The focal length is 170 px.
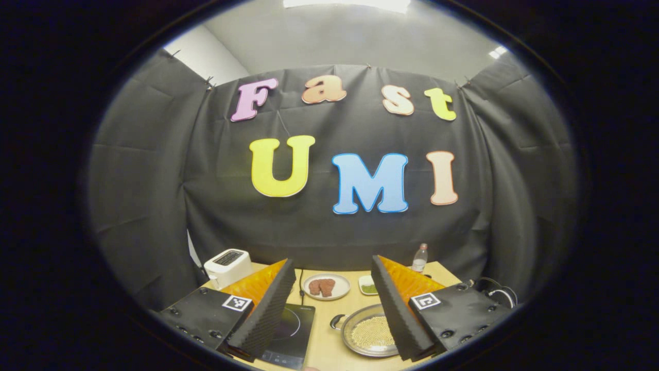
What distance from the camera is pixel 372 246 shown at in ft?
2.601

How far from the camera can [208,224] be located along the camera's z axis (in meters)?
0.820

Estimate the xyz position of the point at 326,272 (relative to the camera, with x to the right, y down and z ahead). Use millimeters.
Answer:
(-19, 529, 787)

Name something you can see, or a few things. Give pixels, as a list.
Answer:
- pot (368, 334)
- cooktop (289, 330)

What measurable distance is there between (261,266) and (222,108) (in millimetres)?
1200

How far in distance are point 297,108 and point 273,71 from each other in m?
0.501

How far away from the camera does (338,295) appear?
1.786ft

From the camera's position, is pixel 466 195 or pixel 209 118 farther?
pixel 209 118

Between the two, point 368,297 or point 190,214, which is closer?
point 368,297

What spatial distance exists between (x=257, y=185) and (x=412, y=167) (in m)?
0.827

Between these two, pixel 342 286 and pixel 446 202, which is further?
pixel 446 202

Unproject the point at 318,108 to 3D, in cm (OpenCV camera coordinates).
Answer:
(-6.2, -49.9, 82.0)

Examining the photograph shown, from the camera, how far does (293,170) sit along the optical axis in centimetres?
81.1

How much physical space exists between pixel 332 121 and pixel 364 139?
20.8cm

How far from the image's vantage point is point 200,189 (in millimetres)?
808

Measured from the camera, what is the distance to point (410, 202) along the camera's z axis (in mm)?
782

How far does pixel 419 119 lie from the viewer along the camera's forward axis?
2.614 ft

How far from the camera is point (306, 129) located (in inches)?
32.51
